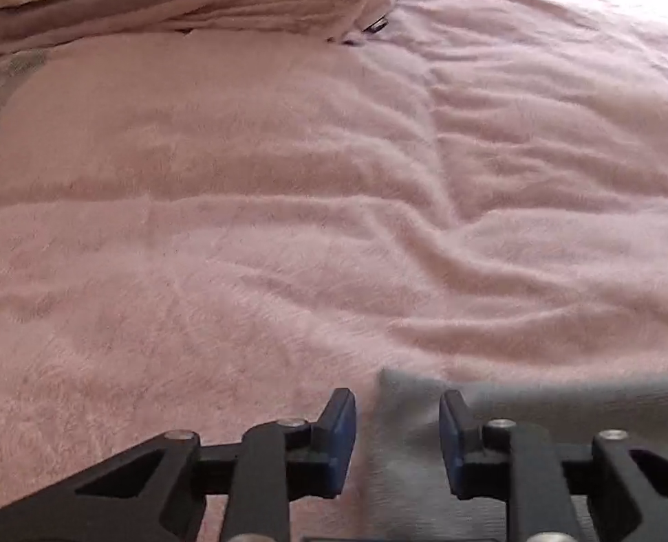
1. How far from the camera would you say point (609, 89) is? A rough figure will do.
Seen from the camera, point (609, 89) lies at a depth of 16 in.
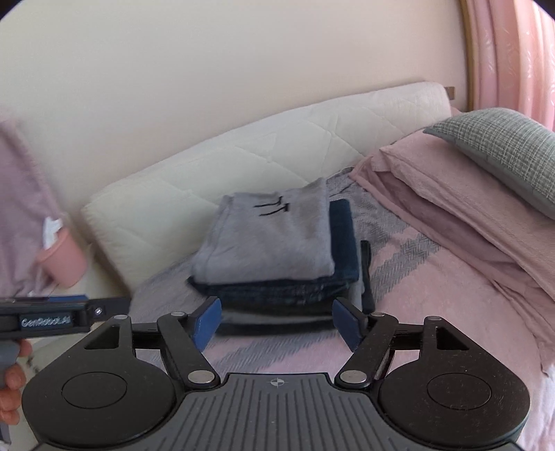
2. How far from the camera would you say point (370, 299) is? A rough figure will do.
Seen from the camera, point (370, 299) lies at a depth of 18 in.
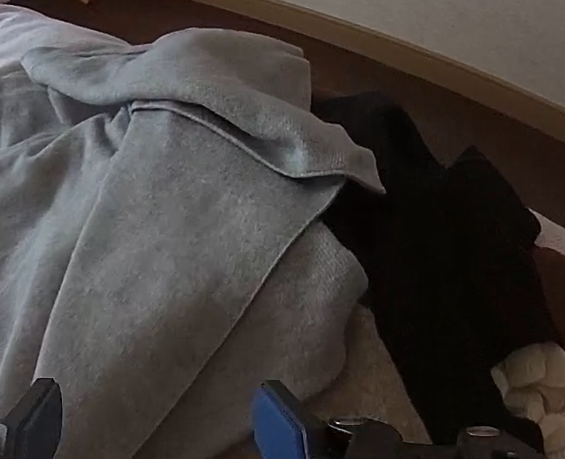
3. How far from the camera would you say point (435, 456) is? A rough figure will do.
Seen from the camera, point (435, 456) lies at a depth of 4 in.
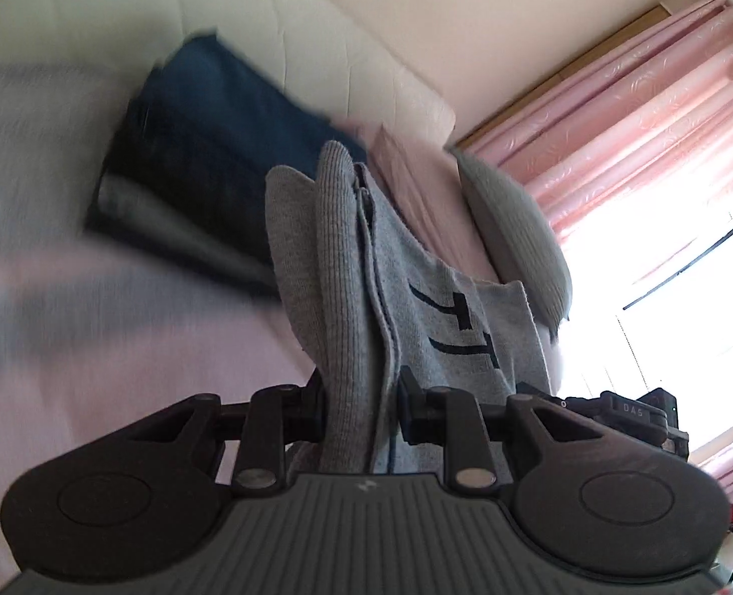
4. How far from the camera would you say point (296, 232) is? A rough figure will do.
Seen from the camera, point (296, 232) lies at a depth of 5 in.
